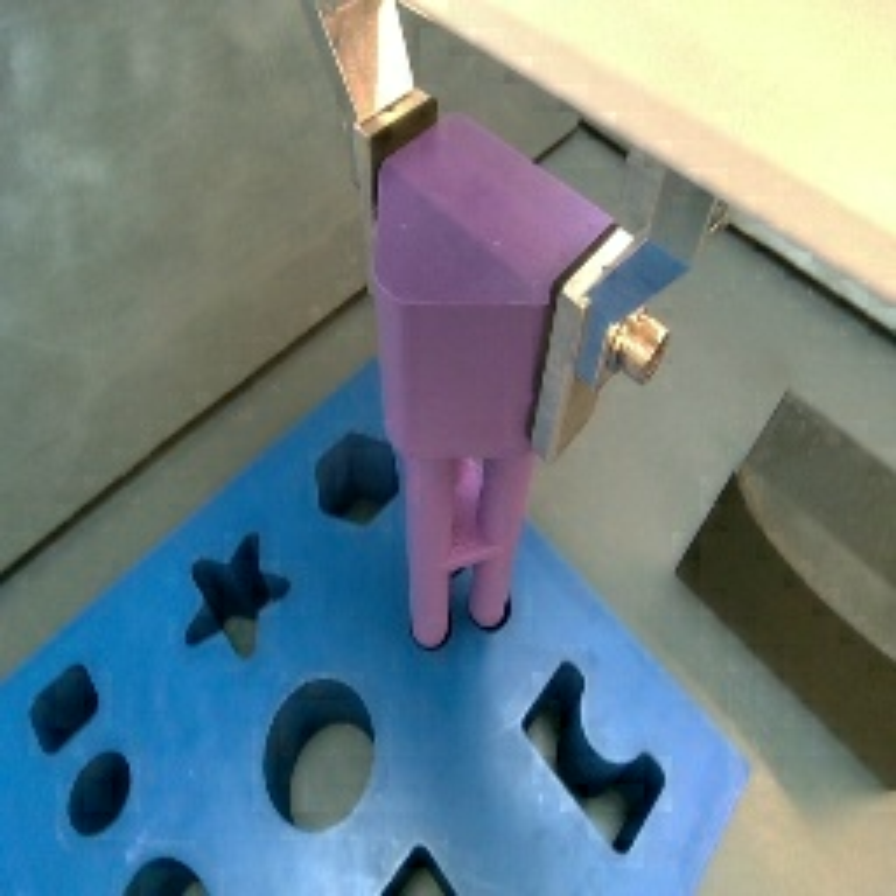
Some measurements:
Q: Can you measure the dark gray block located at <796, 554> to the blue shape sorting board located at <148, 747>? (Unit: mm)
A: 332 millimeters
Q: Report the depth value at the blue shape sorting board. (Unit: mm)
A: 214 millimeters
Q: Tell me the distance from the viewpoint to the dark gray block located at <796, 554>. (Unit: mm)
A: 306 millimeters
